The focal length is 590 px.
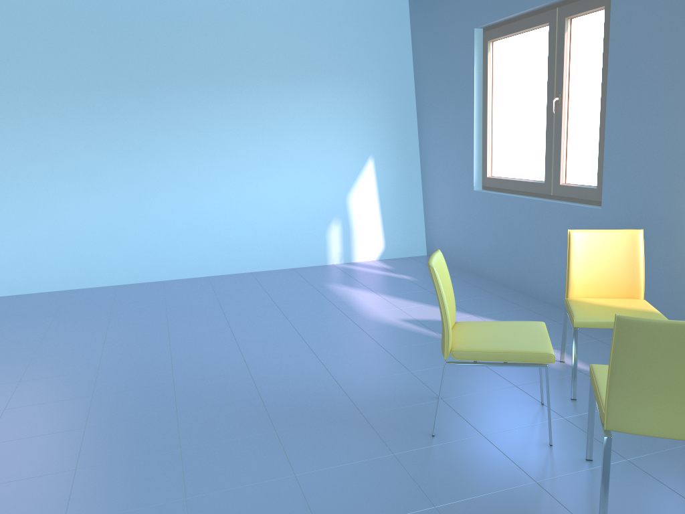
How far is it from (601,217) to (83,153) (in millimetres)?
4001

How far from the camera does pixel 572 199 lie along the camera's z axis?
3.87 meters

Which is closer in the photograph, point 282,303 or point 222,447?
point 222,447

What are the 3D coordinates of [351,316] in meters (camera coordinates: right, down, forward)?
(0.06, 0.40, 4.03)

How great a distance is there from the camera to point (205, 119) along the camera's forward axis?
520cm

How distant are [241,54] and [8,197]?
90.3 inches

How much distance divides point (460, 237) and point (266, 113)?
6.76 ft

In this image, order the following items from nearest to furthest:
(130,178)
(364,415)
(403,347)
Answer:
(364,415) → (403,347) → (130,178)

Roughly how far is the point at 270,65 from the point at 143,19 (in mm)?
1121

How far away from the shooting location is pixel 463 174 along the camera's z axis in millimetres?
5032

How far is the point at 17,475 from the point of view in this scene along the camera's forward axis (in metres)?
2.24

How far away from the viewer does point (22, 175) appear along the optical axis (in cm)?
485

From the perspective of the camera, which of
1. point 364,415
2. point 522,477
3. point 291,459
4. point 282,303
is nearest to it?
point 522,477

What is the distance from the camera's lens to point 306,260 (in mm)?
5591

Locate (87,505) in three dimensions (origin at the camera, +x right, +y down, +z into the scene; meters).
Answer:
(-0.87, 0.85, 2.04)

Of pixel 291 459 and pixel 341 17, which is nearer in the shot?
pixel 291 459

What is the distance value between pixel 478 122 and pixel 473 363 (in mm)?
2968

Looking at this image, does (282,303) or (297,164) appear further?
(297,164)

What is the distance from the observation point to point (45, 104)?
4.82 meters

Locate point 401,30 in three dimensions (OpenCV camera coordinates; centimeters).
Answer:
(56, -218, 570)

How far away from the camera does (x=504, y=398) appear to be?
2.71 meters

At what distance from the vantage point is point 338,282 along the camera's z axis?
4952mm

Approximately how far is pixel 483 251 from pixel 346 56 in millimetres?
2262
